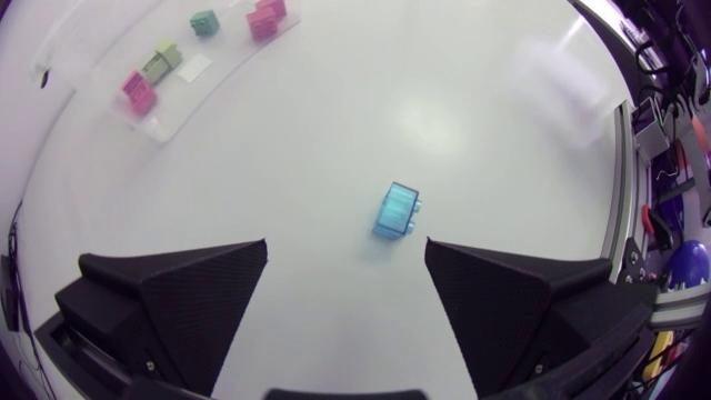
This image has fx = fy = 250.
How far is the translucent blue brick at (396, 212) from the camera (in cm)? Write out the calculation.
Actual size ≈ 2.2 cm
Opposite edges: (381, 206), (411, 218)
Size in pixels = √((411 - 381)² + (218 - 206)²) = 32 px
Distance from the camera = focal length · actual size / size in pixels = 250 · 2.2 / 32 = 17.2 cm
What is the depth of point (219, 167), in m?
0.20
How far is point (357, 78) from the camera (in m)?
0.23
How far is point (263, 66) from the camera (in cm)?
24.3
